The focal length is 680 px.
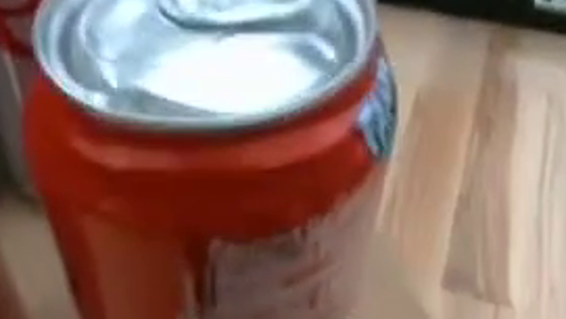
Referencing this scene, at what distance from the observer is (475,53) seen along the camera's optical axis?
1.878 ft

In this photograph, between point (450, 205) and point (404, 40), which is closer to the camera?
point (450, 205)

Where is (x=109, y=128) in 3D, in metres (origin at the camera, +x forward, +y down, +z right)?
(0.102, -0.005, -0.027)

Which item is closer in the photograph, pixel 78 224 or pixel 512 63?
pixel 78 224

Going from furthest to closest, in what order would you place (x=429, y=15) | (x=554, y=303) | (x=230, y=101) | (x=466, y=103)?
1. (x=429, y=15)
2. (x=466, y=103)
3. (x=554, y=303)
4. (x=230, y=101)

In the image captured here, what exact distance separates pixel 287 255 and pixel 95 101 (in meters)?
0.04

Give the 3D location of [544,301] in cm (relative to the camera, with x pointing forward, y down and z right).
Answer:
(40.1, 8.3, 15.0)

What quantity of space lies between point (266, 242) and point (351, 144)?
21mm

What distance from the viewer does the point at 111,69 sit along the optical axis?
10.6cm

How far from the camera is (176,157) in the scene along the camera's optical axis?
10.2 cm

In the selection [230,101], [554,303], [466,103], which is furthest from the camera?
[466,103]

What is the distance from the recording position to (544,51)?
57.8 centimetres

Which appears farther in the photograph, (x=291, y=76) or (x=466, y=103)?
(x=466, y=103)

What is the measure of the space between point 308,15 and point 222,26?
0.048ft

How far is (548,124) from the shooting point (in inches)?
20.17

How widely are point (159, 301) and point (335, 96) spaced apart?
0.158ft

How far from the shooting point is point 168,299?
0.12 metres

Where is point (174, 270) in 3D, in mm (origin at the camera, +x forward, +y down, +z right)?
(113, 19, -19)

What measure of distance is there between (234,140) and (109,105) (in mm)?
20

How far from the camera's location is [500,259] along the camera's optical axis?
0.42m

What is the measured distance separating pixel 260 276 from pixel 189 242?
15 millimetres

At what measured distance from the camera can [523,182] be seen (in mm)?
469

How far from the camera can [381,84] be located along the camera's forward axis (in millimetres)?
118
